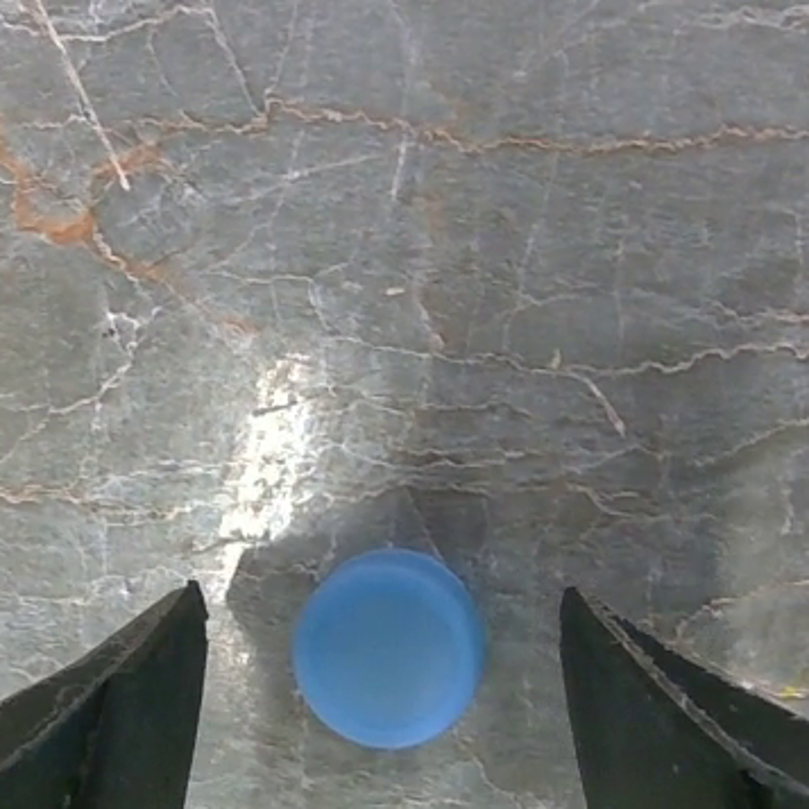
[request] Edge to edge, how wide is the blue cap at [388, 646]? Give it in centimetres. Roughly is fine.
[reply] I'd put it at 3 centimetres.
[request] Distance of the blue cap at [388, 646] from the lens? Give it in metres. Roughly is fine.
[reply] 0.15 metres from the camera.
